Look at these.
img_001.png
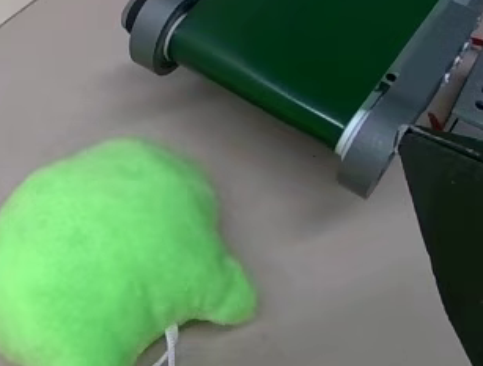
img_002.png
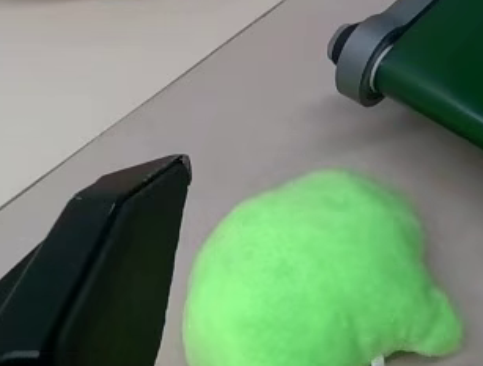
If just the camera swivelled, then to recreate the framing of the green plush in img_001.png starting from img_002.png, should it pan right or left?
right
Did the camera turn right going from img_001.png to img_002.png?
no
